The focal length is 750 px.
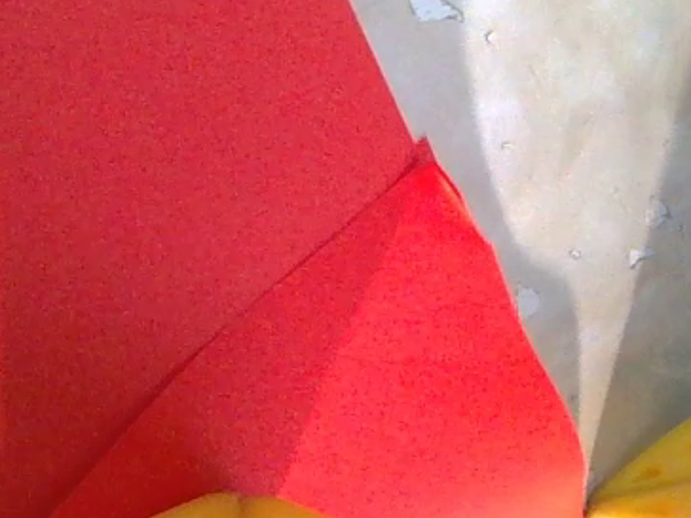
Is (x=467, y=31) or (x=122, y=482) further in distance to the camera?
(x=467, y=31)

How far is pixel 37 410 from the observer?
0.073 metres

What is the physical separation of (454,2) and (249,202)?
46 millimetres

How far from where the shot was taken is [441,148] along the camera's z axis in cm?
11.4

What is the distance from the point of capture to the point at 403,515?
0.118 meters

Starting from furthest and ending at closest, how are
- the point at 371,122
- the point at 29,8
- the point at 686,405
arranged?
the point at 686,405
the point at 371,122
the point at 29,8

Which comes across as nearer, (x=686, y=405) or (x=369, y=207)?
(x=369, y=207)

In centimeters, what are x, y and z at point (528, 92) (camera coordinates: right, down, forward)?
(2.9, -2.7, 12.8)

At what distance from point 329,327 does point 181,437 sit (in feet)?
0.083

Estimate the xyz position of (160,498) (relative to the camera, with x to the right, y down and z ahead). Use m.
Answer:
(-0.022, 0.028, 0.085)

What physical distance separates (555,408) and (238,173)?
0.276ft

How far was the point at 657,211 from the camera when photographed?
166mm

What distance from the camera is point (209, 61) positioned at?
3.27 inches

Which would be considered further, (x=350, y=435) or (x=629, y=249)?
(x=629, y=249)

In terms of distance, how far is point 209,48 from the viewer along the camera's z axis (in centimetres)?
8.3

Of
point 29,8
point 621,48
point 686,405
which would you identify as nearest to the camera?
point 29,8

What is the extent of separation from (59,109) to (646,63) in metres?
0.121

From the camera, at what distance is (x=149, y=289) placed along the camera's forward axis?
0.081m

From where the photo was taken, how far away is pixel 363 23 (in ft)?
0.326

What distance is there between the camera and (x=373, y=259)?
10.5 centimetres

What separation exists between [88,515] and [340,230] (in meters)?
0.047

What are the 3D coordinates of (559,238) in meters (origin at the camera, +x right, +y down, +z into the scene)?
(0.037, -0.004, 0.140)

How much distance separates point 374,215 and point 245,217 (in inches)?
0.84
